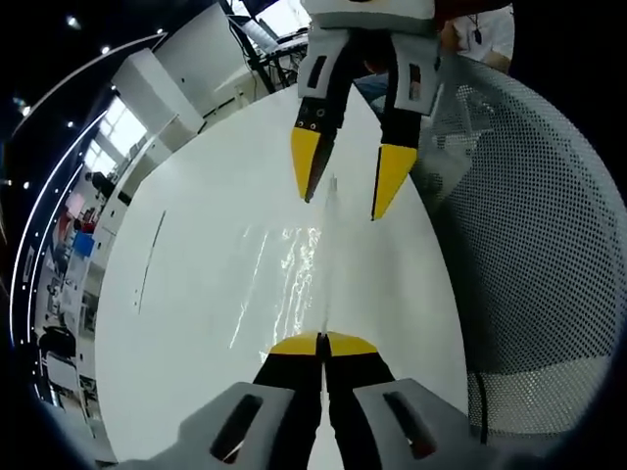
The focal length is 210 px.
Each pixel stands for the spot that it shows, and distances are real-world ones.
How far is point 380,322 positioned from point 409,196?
0.493 ft

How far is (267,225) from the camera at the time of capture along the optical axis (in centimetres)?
29.2

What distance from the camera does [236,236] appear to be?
1.000 ft

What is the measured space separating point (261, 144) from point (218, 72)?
3983 millimetres

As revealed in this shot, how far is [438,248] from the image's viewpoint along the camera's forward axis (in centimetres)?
19.3

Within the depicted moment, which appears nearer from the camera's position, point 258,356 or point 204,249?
point 258,356

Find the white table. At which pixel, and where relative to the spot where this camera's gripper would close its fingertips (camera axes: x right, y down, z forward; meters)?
[196,323], offset (-0.182, 0.081, 0.131)

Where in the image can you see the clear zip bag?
(294, 269)

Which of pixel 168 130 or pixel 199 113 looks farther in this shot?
pixel 199 113

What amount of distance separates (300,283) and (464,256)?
19.0 centimetres

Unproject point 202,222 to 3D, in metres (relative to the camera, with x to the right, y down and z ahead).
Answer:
(-0.228, -0.026, 0.362)

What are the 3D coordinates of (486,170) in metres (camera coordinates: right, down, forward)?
(0.165, -0.064, 0.148)

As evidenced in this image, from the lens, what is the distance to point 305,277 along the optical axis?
0.763 ft

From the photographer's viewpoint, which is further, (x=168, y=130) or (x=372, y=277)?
(x=168, y=130)

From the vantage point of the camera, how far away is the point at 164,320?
0.931 ft

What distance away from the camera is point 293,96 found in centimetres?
52.3

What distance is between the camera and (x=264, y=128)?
18.25 inches

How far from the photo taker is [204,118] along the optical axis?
3360 mm

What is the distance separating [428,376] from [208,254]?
13.69 inches
